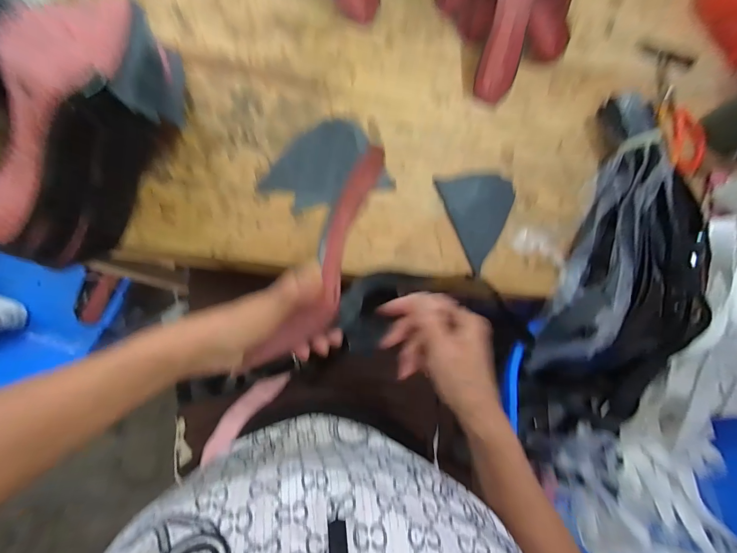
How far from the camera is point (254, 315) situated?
247mm

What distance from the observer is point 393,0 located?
468 millimetres

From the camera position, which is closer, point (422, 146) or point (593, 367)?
point (422, 146)

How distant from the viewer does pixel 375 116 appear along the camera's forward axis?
43.7 cm

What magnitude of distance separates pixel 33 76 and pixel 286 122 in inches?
9.11

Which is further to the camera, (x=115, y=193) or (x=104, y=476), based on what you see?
(x=104, y=476)

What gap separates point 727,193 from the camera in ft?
1.562

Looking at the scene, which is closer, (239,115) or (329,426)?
(329,426)

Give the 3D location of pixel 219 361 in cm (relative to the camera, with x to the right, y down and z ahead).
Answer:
(-12.3, 7.0, 27.0)

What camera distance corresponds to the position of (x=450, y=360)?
0.941ft

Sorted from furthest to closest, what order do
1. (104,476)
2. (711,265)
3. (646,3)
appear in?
1. (104,476)
2. (646,3)
3. (711,265)

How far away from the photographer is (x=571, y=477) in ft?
1.859

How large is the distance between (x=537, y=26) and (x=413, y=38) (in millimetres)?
169

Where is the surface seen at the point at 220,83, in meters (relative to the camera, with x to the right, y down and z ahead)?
(-0.188, -0.246, 0.417)

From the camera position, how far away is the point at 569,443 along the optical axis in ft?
1.834

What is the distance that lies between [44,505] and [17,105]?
3.635 ft

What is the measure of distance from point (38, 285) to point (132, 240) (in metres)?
0.953

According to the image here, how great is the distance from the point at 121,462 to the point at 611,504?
1174 mm

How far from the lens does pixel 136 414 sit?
0.948 meters

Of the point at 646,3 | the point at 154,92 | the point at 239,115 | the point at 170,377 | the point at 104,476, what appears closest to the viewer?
the point at 170,377

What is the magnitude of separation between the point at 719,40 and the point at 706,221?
324 mm

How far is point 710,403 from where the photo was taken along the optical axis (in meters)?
0.530

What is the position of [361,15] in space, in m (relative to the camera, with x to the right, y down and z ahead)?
(-0.010, -0.358, 0.449)
